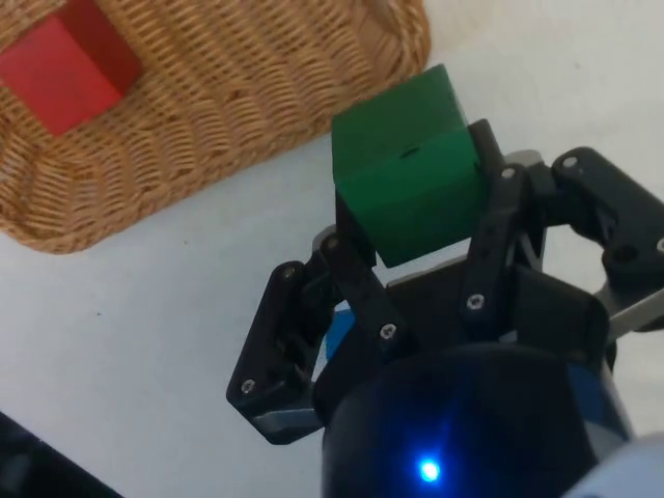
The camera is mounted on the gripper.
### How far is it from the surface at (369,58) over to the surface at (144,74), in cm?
13.9

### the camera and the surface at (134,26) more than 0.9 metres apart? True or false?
False.

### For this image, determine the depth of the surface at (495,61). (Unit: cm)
39.6

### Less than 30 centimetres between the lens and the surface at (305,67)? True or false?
False.

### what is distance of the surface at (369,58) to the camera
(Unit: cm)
35.6

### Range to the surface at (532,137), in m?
0.428

